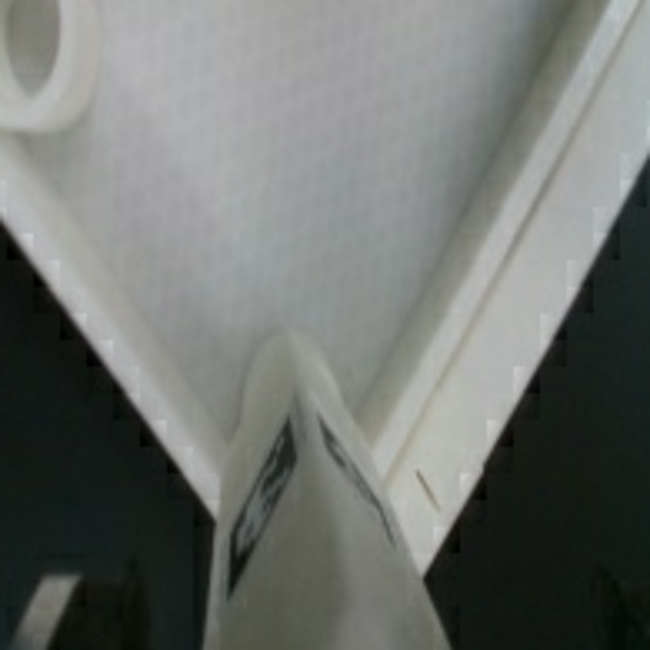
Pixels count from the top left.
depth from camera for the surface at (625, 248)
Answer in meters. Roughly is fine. 0.20 m
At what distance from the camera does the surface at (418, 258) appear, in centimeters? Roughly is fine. 19 cm
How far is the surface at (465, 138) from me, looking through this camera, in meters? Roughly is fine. 0.18 m
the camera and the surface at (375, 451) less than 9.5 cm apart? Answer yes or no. No
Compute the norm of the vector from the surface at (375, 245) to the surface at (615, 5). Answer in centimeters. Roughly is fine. 9 cm
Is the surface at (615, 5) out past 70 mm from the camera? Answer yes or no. Yes
